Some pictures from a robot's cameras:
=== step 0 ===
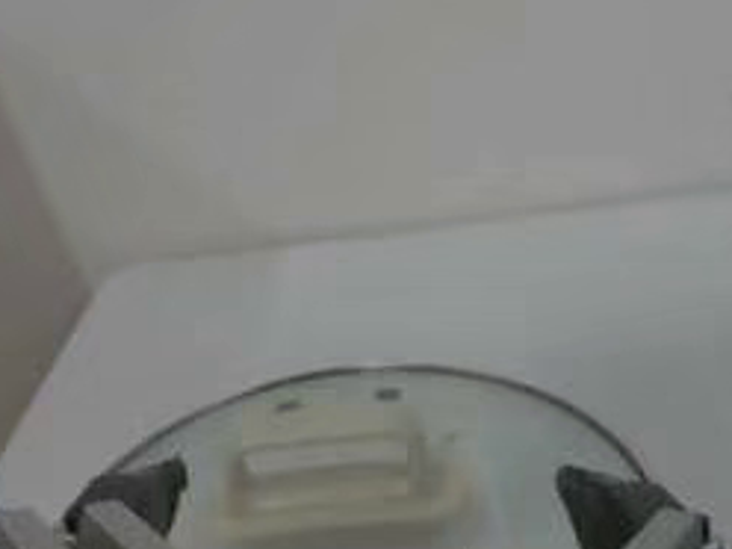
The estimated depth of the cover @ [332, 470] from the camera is 41.7 cm.
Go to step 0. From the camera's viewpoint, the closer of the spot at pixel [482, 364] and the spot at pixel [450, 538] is the spot at pixel [450, 538].
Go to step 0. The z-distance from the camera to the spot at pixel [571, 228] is 68.4 cm.
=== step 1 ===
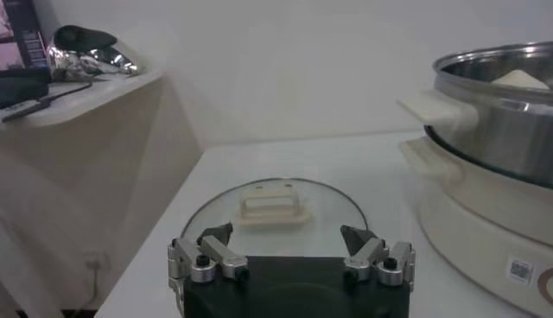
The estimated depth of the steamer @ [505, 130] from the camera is 23.0 cm.
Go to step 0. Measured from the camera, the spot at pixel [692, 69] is 67.1 cm away.
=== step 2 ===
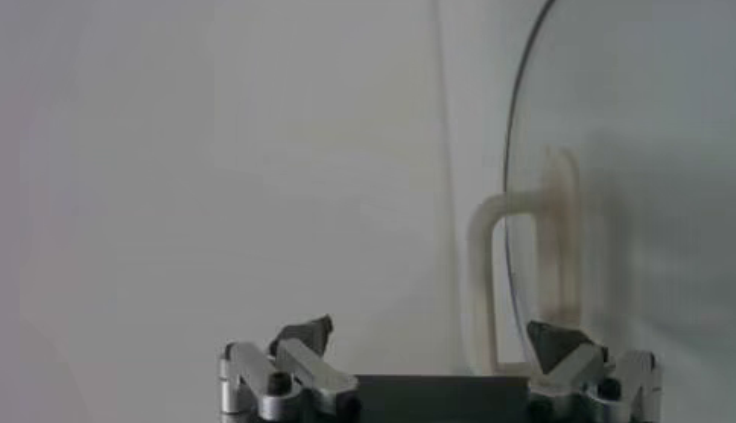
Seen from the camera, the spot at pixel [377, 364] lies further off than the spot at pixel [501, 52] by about 25.5 cm.
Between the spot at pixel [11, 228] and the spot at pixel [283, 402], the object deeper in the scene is the spot at pixel [11, 228].
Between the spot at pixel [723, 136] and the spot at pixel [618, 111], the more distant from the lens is the spot at pixel [618, 111].
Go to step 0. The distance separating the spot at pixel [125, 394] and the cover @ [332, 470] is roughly 20.0 cm.
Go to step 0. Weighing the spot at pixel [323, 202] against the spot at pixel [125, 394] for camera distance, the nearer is the spot at pixel [125, 394].
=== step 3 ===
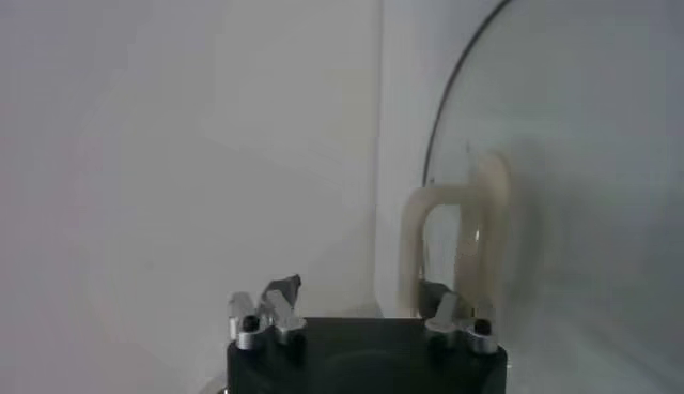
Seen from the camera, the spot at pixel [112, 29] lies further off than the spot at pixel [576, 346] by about 27.4 cm.
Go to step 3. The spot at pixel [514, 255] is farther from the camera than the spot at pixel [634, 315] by 7.7 cm.
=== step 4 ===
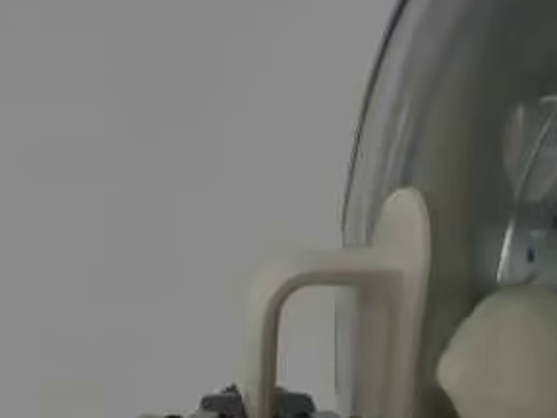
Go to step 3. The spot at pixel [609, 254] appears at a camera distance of 13.3 cm.
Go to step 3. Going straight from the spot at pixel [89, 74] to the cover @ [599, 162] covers 53.4 cm.
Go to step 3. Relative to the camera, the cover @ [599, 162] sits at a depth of 13.6 cm.
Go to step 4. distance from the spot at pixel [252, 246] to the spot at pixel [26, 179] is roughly 19.2 cm
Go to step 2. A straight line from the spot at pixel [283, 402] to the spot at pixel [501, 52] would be 27.1 cm long.
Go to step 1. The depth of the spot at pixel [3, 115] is 36.2 cm.
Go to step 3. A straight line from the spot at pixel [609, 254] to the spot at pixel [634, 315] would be 2.2 cm long.
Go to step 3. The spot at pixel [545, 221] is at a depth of 16.4 cm.
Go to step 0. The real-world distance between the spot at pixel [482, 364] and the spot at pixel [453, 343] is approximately 2.9 cm.
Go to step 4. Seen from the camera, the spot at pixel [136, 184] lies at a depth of 51.2 cm.
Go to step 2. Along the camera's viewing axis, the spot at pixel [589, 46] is 21.3 cm out.
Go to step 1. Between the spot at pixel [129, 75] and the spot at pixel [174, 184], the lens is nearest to the spot at pixel [129, 75].
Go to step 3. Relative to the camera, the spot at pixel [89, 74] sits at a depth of 43.6 cm.
